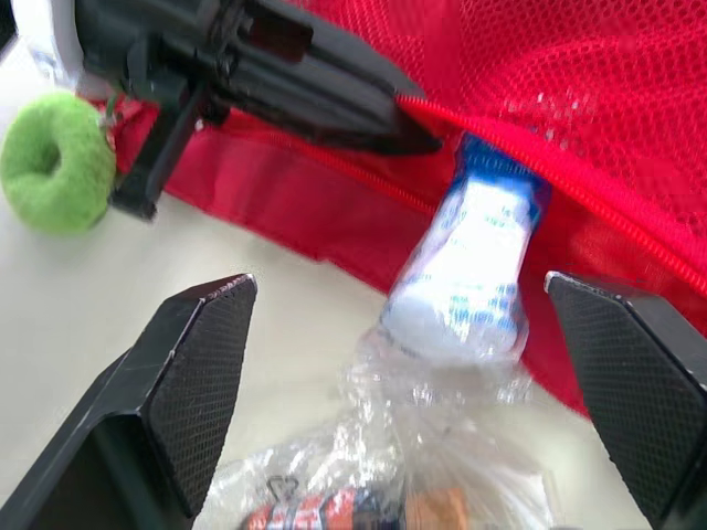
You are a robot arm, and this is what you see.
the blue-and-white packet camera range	0.11 m
